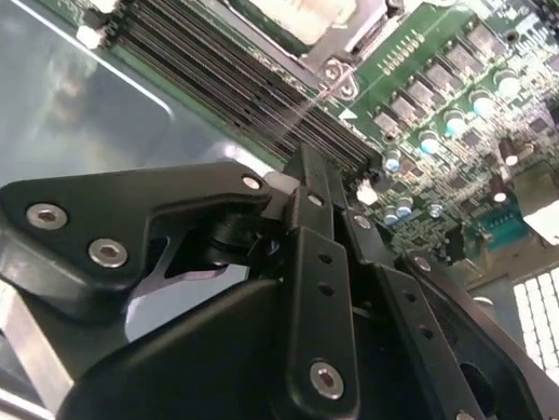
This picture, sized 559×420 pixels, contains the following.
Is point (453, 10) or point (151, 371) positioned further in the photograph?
point (453, 10)

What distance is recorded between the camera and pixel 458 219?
235mm

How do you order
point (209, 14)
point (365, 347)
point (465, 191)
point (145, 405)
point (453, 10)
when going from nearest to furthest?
point (145, 405) → point (365, 347) → point (453, 10) → point (209, 14) → point (465, 191)

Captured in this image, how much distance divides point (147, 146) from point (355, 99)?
99mm

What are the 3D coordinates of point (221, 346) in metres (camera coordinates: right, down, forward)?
(-0.010, 0.022, 0.072)

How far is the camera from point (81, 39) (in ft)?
0.615

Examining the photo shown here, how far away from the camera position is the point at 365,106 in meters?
0.200

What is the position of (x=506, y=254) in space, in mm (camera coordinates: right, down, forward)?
(117, 23, 219)

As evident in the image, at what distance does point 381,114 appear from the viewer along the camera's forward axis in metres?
0.193

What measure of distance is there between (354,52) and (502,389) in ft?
0.443

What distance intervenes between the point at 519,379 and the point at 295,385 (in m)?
0.058

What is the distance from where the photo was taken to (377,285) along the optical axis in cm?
10.0

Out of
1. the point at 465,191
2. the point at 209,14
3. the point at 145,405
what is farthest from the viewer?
the point at 465,191

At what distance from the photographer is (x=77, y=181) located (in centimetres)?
8.3

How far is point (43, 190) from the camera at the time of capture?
0.077 meters

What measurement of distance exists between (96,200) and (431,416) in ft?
0.229

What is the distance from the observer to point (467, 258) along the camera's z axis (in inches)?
8.64

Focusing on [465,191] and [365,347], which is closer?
[365,347]

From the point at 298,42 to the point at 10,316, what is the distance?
0.150 meters

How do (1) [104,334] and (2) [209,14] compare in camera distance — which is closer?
(1) [104,334]

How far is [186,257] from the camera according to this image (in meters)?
0.109

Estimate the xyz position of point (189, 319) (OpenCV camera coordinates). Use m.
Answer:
(-0.015, 0.019, 0.074)

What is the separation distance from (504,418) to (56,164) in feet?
0.544
